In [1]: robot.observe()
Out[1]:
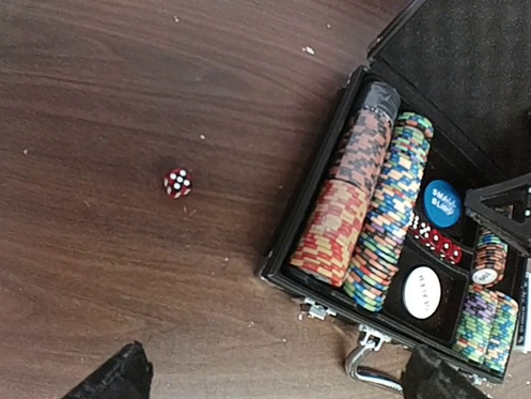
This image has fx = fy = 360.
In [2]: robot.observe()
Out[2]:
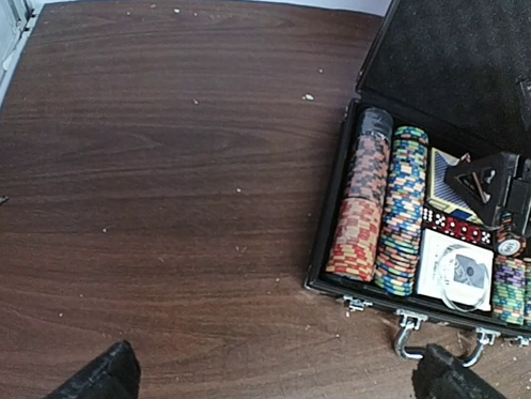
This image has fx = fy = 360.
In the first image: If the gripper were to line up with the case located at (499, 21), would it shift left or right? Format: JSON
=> {"estimate": "right"}
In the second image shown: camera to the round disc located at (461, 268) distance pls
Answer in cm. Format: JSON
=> {"estimate_cm": 30.7}
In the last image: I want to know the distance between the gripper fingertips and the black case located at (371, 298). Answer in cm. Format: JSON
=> {"estimate_cm": 20.9}
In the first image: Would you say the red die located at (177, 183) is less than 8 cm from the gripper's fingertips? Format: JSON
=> {"estimate": false}
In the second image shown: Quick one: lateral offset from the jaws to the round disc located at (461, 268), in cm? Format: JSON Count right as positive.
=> {"right_cm": 17.8}
